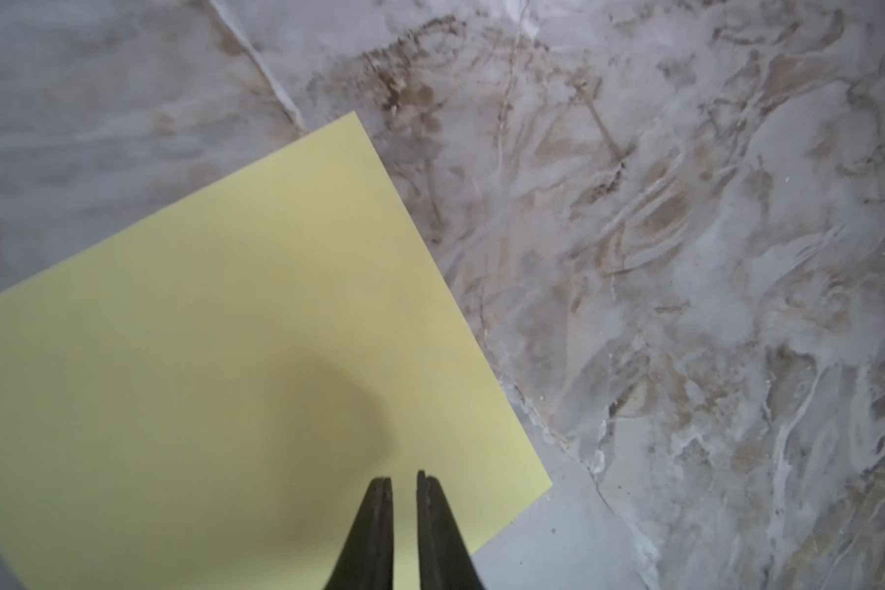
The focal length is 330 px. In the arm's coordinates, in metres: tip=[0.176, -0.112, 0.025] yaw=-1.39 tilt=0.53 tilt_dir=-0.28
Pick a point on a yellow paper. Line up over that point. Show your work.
Yellow paper: pixel (185, 394)
Where the gripper would land: (394, 461)
Gap right in the image: about -0.064 m
Gap up in the image: about 0.025 m
Image right, in the arm's axes = (cos(yaw), sin(yaw)) = (cos(-1.39), sin(-1.39)) = (0.180, -0.984)
Image up, in the arm's axes = (-sin(yaw), cos(yaw)) = (0.984, 0.180)
Move = gap right * image right + gap up * image up = -0.064 * (0.180, -0.984) + 0.025 * (0.984, 0.180) = (0.013, 0.067) m
Target = tip + move = (0.176, -0.112) + (0.013, 0.067) = (0.189, -0.045) m
Distance to move = sqrt(0.013^2 + 0.067^2) = 0.068 m
Already lined up (within 0.02 m)? 0.068 >= 0.02, so no
